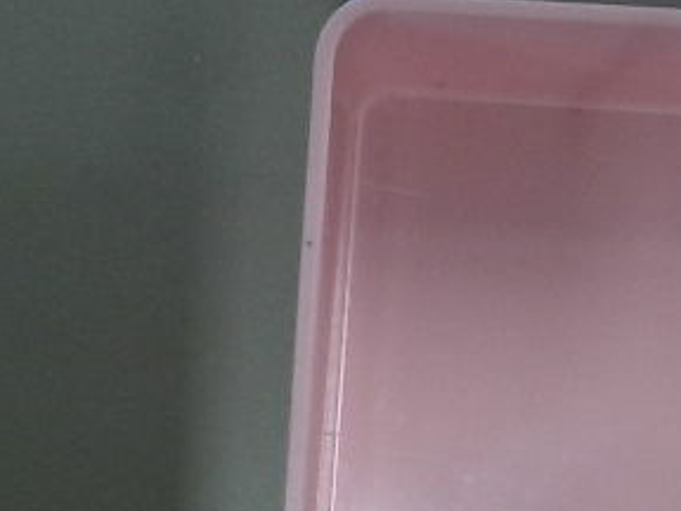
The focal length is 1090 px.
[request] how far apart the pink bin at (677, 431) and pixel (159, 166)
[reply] 17.7 centimeters
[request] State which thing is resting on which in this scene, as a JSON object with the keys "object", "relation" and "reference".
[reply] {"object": "pink plastic bin", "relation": "on", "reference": "grey-green surface"}
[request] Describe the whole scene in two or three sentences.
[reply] Part of a pink plastic bin or tray with a rounded corner and a pale rim fills the right side of the view. It rests on a plain grey-green surface, which is visible on the left. No objects can be seen inside the visible part of the bin.
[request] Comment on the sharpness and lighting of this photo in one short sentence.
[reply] The image is soft and grainy, with dim, uneven lighting.
